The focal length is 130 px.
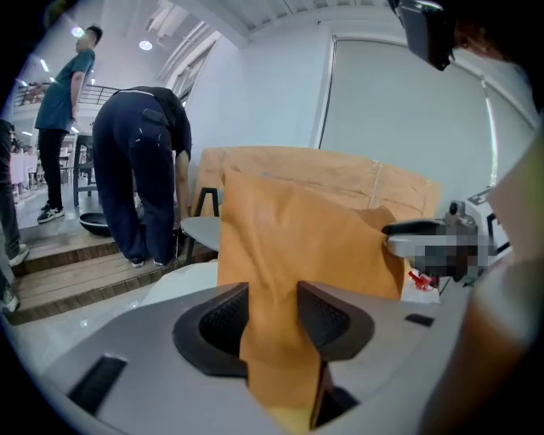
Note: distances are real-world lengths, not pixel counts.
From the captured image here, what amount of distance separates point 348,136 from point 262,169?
0.72 metres

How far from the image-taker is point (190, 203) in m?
1.36

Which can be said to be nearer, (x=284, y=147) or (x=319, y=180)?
(x=319, y=180)

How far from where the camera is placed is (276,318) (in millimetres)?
108

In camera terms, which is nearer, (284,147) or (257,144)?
(284,147)

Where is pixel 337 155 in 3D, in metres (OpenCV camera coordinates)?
(0.373, -0.373, 0.667)

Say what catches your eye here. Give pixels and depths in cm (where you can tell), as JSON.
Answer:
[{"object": "grey chair", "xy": [200, 228], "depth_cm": 60.7}, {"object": "orange fabric", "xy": [289, 247]}]

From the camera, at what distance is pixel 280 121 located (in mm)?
850

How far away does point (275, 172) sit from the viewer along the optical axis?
0.87 m

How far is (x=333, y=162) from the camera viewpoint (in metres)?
0.69

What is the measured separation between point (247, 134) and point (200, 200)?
0.71m

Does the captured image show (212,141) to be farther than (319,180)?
Yes

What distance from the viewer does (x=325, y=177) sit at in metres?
0.72

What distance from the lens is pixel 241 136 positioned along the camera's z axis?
1.03 metres

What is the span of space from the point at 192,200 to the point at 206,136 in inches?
30.72

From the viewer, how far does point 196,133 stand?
137.7cm

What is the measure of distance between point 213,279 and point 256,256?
0.21 meters

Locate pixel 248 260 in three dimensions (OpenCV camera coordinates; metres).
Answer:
(-0.026, 0.043, 0.124)
